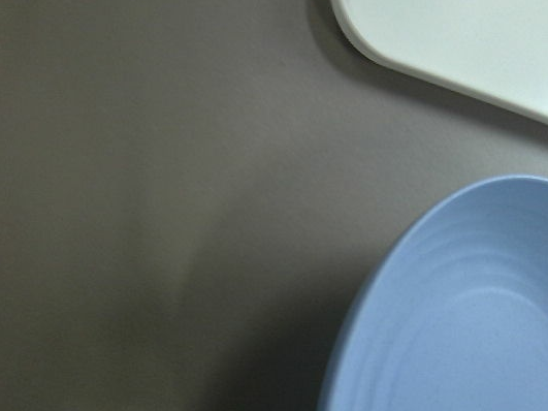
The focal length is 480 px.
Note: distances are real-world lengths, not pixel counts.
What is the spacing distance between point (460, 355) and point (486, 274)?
0.036 metres

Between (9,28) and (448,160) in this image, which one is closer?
(9,28)

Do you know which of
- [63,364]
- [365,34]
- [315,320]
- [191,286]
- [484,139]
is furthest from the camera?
[484,139]

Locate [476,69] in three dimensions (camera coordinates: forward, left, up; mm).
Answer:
(256, -107, 72)

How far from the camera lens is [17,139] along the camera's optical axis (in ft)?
0.516

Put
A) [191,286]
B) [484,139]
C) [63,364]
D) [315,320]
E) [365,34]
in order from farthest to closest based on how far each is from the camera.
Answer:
1. [484,139]
2. [365,34]
3. [315,320]
4. [191,286]
5. [63,364]

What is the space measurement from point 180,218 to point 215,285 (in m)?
0.028

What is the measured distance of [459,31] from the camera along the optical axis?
0.839 feet

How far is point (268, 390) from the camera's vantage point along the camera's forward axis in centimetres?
17.8

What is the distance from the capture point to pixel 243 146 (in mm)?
192

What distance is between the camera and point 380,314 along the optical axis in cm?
16.8

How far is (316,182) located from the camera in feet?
0.667

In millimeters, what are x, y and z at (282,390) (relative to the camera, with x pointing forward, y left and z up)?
(180, -3, -71)

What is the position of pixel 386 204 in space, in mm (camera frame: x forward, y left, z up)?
(218, -51, 0)

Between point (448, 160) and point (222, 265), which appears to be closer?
point (222, 265)

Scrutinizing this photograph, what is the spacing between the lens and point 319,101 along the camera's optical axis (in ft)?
0.693

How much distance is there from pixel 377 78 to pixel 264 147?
0.071 meters

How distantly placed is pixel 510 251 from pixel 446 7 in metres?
0.134

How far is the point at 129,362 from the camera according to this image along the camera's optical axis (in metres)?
0.159

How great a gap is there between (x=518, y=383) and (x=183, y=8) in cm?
20.6

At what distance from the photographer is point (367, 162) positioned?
21.7cm

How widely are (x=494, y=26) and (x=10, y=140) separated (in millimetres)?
250
